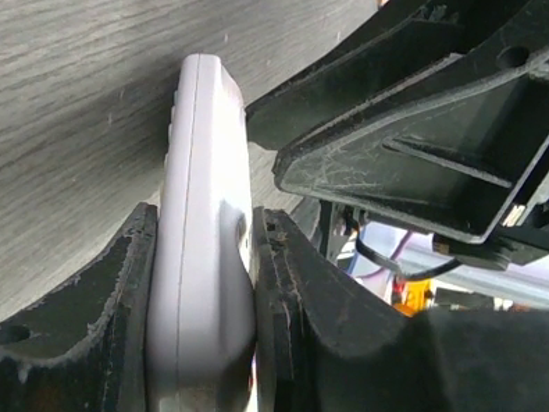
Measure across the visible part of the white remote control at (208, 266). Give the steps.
Actual span ~ 1.8 cm
Edge pixels: (155, 263), (245, 269)
Apparent span = sqrt((245 - 155)**2 + (269 - 263)**2) = 90 px
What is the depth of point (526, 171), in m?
0.198
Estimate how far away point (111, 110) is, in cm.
18.3
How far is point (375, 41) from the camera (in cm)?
21.4
